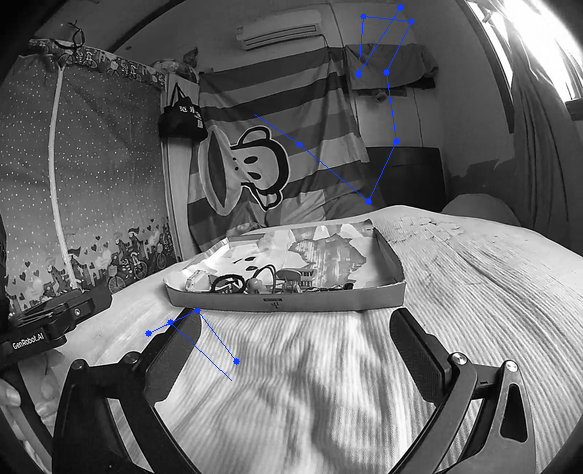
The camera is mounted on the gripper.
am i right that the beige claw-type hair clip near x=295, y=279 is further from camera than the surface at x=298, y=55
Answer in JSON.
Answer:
{"answer": false}
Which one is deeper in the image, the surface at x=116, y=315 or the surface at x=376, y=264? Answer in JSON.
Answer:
{"answer": "surface at x=376, y=264"}
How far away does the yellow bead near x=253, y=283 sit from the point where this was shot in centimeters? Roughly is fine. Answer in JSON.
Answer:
{"answer_cm": 32}
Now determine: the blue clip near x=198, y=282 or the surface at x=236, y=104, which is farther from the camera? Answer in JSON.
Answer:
{"answer": "surface at x=236, y=104"}
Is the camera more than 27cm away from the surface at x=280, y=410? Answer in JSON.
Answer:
{"answer": false}
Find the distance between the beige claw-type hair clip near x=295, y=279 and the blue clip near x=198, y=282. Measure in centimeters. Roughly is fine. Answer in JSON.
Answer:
{"answer_cm": 15}
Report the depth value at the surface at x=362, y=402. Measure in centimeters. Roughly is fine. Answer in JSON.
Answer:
{"answer_cm": 13}
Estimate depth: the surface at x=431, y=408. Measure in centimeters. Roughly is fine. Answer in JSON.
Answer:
{"answer_cm": 11}
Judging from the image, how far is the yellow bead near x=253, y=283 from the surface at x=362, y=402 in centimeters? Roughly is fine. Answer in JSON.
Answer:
{"answer_cm": 22}
